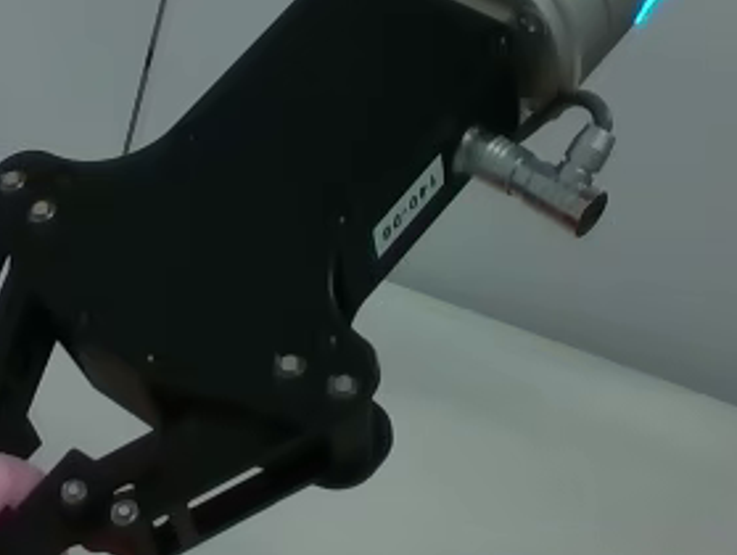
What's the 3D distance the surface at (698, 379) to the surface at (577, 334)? about 6.5 cm
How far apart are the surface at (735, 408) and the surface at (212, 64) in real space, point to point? about 32.6 cm
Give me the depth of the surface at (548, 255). about 86.9 cm
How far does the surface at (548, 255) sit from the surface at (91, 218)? about 63.5 cm
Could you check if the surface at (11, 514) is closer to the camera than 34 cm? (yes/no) yes
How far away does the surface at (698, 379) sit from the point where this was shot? about 86.8 cm
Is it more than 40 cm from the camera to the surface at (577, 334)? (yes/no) yes
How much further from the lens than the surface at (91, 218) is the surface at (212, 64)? about 63.4 cm
